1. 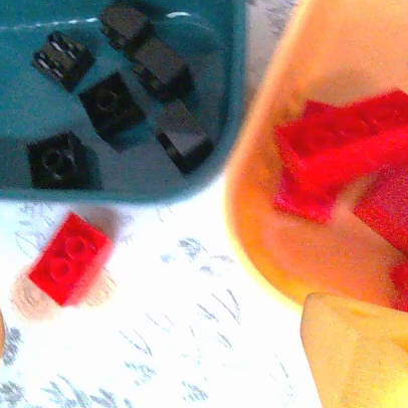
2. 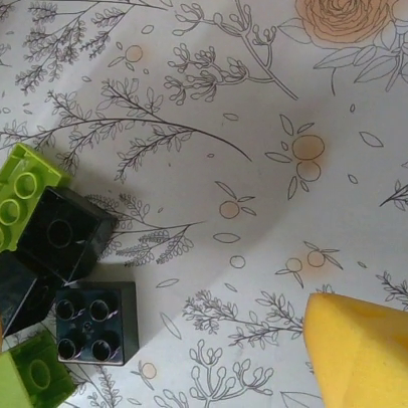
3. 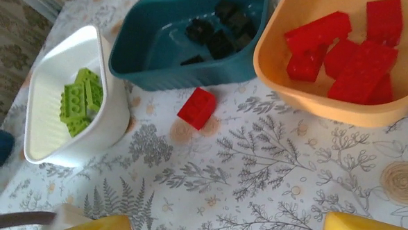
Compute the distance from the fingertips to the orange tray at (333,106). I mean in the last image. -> I estimate 169 mm.
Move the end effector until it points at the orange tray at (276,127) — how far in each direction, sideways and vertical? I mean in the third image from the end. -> I'd say 66 mm to the right and 5 mm up.
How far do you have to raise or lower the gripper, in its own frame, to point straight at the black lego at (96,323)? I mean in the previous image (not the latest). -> I'd say 59 mm down.
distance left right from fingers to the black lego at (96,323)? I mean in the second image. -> Roughly 22 mm to the left for the black lego at (96,323).
